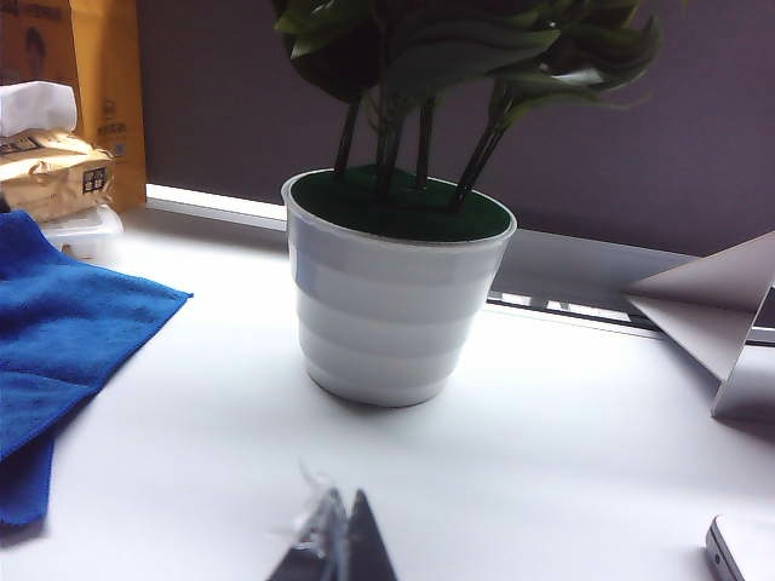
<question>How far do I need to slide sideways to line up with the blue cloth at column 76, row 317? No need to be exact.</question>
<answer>It's 24cm left.</answer>
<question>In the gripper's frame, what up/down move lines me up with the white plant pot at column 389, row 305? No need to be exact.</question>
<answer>Go 9cm down.</answer>
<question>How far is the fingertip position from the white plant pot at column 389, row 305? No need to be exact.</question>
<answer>24cm in a straight line.</answer>
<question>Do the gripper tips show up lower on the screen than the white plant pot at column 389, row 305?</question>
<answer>Yes.</answer>
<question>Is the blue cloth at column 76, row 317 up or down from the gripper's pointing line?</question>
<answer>Go down.</answer>
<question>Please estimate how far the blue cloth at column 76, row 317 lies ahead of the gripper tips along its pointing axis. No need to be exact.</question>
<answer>Looks like 29cm.</answer>
